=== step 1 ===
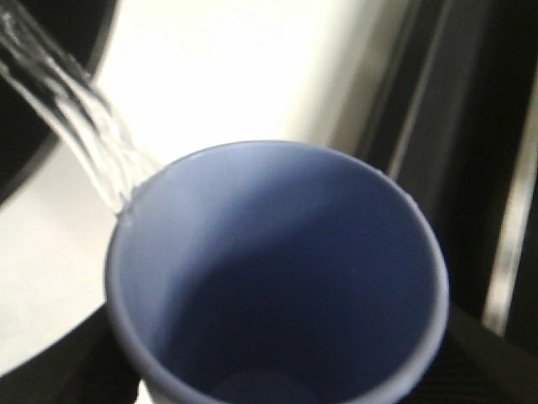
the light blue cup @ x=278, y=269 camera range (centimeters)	13.4
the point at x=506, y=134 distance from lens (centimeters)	37.3
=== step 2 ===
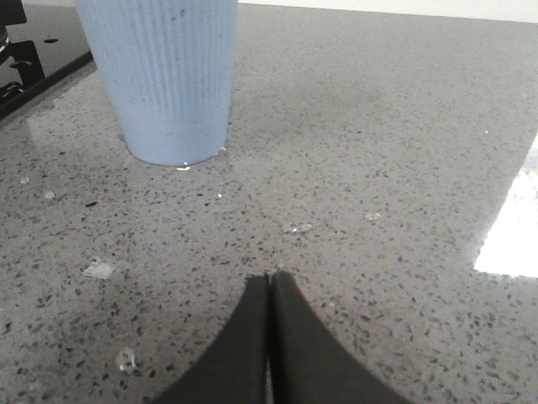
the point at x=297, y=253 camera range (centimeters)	17.7
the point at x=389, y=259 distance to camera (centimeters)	17.7
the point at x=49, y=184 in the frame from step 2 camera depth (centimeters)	20.7
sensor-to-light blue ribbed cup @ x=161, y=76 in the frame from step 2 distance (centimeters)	18.3
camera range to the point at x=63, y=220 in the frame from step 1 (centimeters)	35.1
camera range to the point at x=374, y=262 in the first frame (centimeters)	10.7
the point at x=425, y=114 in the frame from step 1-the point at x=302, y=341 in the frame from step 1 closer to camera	point at x=302, y=341 in the frame from step 1
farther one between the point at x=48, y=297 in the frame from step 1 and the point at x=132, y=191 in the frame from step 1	point at x=48, y=297 in the frame from step 1
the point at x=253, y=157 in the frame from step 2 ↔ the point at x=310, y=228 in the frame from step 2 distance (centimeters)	6.5
